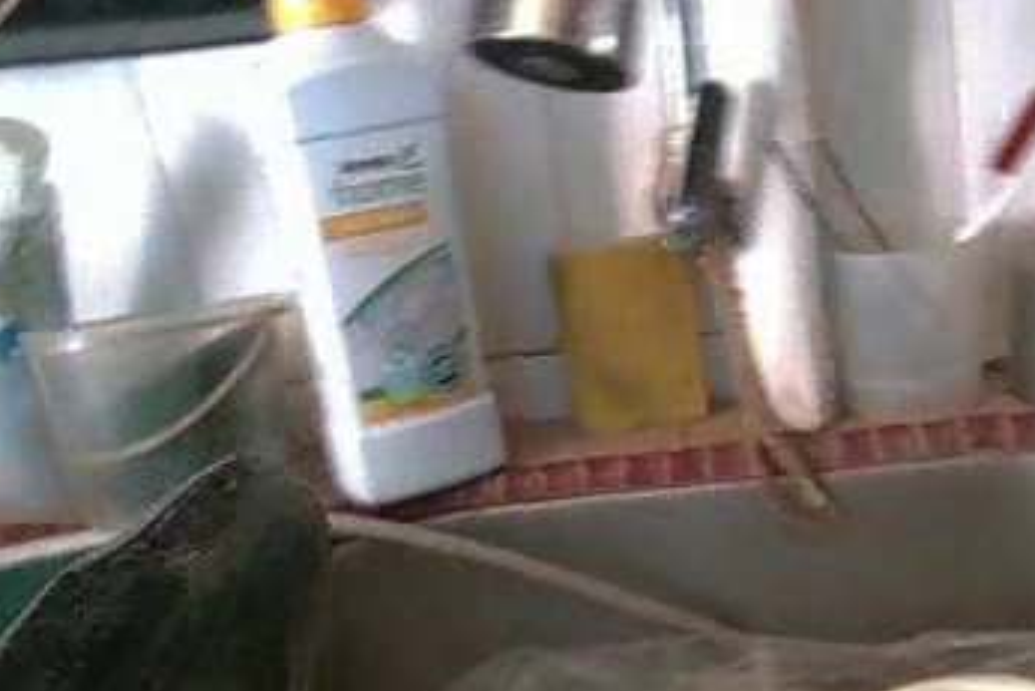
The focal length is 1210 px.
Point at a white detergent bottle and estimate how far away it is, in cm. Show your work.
Pixel: (357, 154)
Edges: (299, 244), (455, 216)
Span in pixels = √((455 − 299)² + (244 − 216)²) = 158 px
True span ≈ 6.7 cm
Depth = focal length × true span / span in pixels = 1210 × 6.7 / 158 = 51.3 cm
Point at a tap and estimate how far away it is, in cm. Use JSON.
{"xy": [554, 10], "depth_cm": 34.1}
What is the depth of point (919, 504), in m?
0.549
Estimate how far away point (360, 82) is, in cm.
49.1
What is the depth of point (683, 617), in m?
0.557
